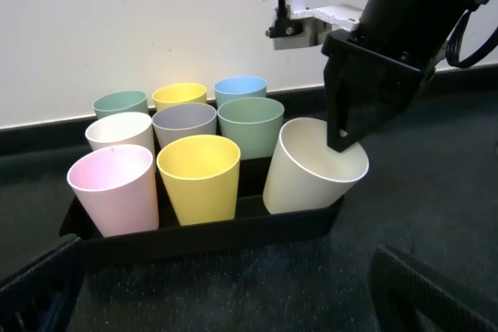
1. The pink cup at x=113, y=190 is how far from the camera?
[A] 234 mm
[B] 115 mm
[A]
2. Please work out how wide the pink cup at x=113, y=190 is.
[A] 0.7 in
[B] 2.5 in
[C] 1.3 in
[B]
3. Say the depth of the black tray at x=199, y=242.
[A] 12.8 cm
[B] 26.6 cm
[B]
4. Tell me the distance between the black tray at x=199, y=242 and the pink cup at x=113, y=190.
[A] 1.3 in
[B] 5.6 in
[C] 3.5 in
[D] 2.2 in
[C]
